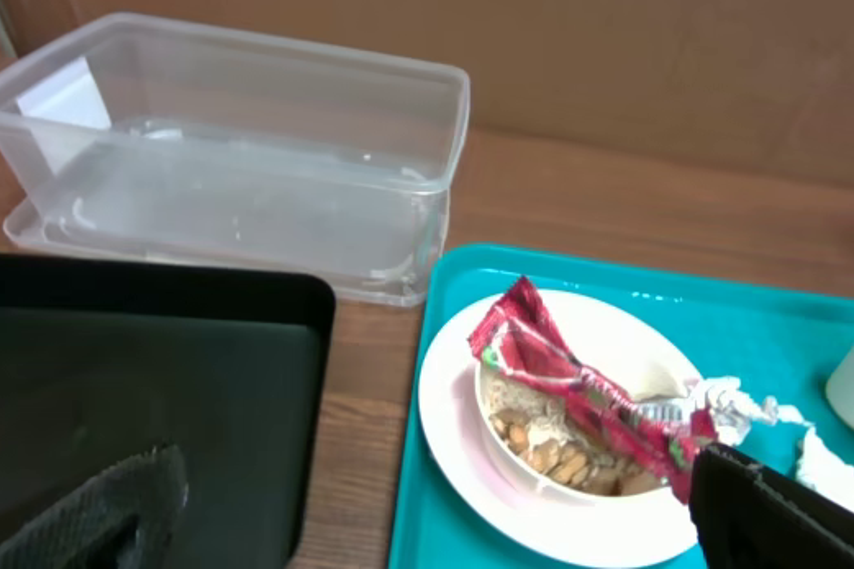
the teal tray seen at (771, 336) lateral displacement from the jaws:
10 inches right.
axial distance tip to the teal tray seen at (771, 336):
11 inches.
the black tray seen at (89, 361) ahead of fingertips along the gripper's pointing direction:
8 inches.
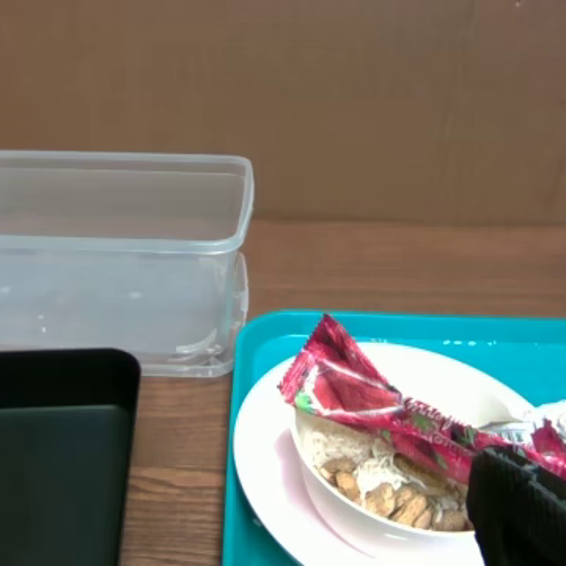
the bowl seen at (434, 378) lateral displacement from the jaws:
5 inches right.
axial distance tip to the bowl:
8 inches.
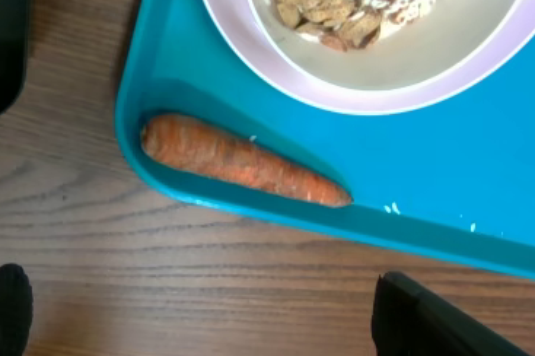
the teal tray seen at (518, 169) lateral displacement from the jaws:
7 inches right.
axial distance tip to the carrot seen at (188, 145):
5 inches.
